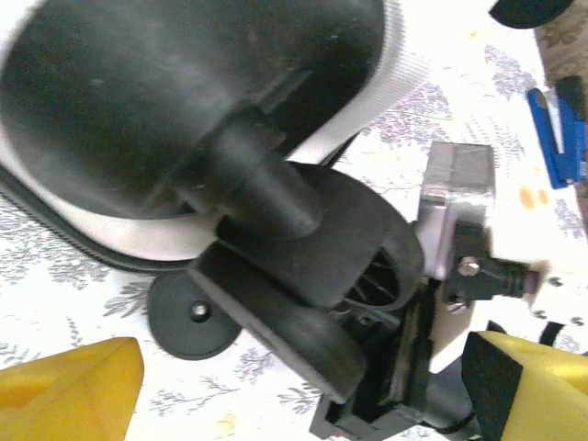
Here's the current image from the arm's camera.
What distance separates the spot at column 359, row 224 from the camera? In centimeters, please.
9.0 cm

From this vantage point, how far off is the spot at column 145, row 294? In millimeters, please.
233 mm

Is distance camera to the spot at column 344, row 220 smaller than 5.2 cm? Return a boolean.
false

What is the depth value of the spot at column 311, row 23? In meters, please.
0.070 m

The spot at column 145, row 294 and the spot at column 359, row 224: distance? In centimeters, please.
19.0 cm

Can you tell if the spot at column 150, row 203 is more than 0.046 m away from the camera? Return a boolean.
true

